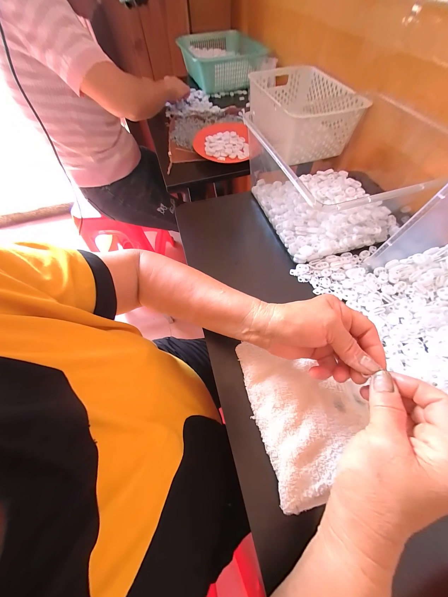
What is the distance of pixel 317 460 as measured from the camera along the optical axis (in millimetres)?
229

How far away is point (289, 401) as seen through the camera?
25.6 cm

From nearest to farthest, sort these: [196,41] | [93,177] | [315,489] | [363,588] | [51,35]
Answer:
[363,588]
[315,489]
[51,35]
[93,177]
[196,41]

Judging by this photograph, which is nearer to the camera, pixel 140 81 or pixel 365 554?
pixel 365 554

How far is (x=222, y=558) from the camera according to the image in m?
0.339

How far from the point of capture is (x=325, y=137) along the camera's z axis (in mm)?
503

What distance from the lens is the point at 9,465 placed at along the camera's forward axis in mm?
116

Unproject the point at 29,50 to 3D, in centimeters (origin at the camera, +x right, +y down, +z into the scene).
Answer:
(-42.3, -54.0, 44.1)

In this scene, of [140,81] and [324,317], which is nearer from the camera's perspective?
[324,317]

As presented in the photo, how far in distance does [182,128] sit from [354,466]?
87.2cm

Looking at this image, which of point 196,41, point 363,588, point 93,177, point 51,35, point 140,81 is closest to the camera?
point 363,588

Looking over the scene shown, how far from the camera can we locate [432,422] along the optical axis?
5.87 inches

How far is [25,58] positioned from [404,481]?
949 millimetres

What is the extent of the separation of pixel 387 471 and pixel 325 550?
0.273ft

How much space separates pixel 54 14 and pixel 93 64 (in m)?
0.105

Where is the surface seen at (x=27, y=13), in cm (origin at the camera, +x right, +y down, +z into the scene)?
(-38.8, -56.3, 40.1)

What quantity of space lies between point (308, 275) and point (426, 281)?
179 millimetres

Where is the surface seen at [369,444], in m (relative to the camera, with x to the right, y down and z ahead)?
(0.108, 0.109, 0.150)

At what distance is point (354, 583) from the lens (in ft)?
0.441

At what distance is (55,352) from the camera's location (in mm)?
162

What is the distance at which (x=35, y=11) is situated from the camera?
0.398 m

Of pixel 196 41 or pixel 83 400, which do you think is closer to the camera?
pixel 83 400

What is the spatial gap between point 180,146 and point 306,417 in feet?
2.333
